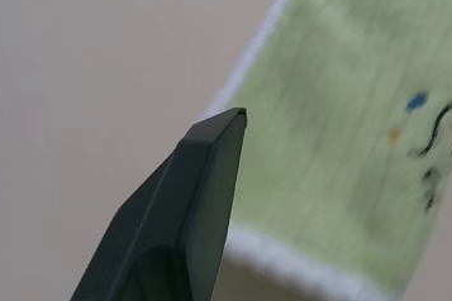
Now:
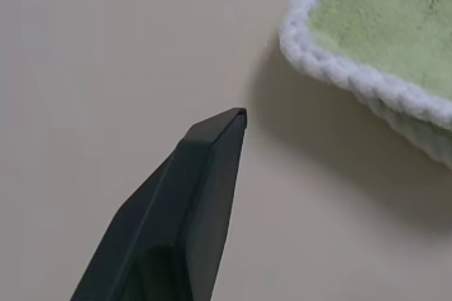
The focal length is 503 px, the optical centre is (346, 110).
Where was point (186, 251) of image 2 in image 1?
on the gripper
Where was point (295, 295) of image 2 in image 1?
out of view
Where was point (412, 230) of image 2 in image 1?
out of view
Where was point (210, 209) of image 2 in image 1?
on the gripper
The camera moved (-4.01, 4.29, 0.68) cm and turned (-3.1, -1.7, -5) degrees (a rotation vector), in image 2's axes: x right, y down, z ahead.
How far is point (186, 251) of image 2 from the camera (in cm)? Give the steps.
Same point in image 1: it moves with the camera, so can't triangulate
Estimated depth ≈ 8.2 cm
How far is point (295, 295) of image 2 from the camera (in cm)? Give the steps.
Same point in image 1: out of view, so can't triangulate
Estimated depth ≈ 16.6 cm
